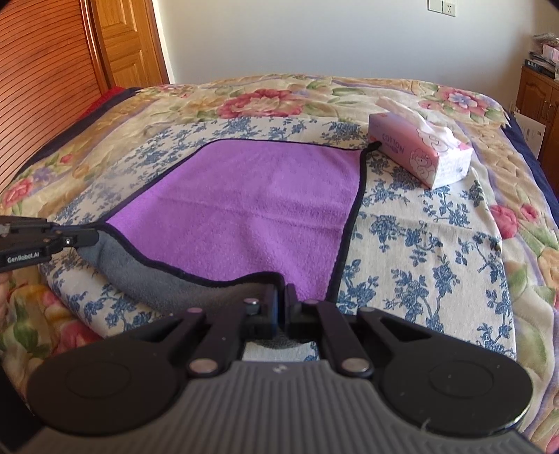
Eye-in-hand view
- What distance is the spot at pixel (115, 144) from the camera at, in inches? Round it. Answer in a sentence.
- Relative to the camera, the spot at pixel (115, 144) sits at a depth of 23in.
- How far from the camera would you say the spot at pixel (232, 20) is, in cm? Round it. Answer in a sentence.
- The spot at pixel (232, 20) appears at a camera distance of 128cm.
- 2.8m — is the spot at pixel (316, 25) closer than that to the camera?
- Yep
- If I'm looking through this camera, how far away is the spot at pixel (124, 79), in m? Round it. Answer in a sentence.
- The range from the camera to the spot at pixel (124, 79) is 1.30m.
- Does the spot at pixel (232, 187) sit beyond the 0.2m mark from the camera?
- Yep
